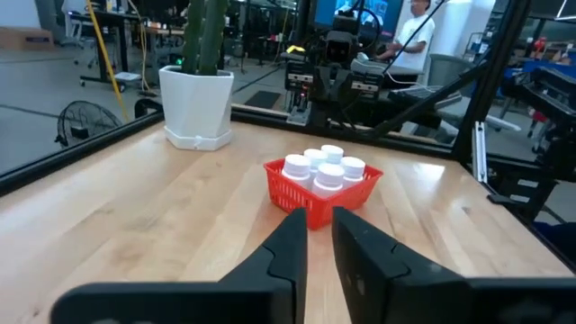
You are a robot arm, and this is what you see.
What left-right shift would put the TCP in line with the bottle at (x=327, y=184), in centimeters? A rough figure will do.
For the bottle at (x=327, y=184): 4 cm right.
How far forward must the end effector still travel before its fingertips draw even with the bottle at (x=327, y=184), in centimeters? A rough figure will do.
It's 25 cm.
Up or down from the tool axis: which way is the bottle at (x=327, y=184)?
In gripper coordinates, pointing straight at the bottle at (x=327, y=184) requires the gripper to move down.
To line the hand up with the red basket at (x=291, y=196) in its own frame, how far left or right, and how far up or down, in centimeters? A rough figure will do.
The gripper should go 1 cm left and 11 cm down.
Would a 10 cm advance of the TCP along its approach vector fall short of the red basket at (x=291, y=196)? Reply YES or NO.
YES.
